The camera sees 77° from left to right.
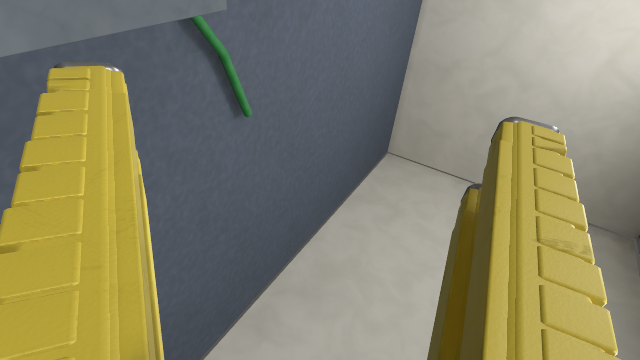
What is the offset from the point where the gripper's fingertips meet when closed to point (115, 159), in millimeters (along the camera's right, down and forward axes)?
(-44, 9, -54)

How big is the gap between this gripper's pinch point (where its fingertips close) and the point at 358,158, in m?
4.636

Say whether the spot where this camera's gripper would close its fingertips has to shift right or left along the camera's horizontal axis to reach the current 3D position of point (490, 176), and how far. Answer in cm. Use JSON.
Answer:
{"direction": "right", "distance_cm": 5.2}

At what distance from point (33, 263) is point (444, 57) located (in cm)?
530.7

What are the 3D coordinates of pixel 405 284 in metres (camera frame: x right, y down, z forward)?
(0.830, 1.014, 3.899)

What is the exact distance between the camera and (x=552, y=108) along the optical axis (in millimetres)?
4582

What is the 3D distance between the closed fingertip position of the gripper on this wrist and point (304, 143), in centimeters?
314.6

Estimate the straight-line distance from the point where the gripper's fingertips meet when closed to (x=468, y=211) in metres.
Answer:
0.061

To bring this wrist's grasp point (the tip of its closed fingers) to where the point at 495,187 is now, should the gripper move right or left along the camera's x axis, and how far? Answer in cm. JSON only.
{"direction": "right", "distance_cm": 4.9}

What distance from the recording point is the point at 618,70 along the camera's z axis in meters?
4.124

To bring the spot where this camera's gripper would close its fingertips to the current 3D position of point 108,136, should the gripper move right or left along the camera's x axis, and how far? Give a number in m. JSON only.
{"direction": "left", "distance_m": 0.049}

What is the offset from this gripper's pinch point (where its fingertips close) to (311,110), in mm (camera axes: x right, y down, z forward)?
(-64, -535, 3025)

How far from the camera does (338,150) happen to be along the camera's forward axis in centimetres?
404.7

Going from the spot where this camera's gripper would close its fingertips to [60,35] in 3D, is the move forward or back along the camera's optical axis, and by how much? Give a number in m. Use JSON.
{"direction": "forward", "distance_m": 0.353}

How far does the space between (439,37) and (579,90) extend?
1.637 metres

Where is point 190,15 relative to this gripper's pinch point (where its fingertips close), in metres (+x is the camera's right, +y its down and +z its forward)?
(-0.213, -0.260, 0.522)

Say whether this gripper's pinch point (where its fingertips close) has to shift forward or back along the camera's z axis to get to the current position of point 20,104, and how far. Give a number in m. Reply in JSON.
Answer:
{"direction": "forward", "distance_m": 1.139}

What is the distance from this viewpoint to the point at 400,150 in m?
5.795

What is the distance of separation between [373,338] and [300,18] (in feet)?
8.400

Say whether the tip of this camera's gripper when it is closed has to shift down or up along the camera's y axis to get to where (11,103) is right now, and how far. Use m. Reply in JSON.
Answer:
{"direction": "up", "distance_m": 0.227}
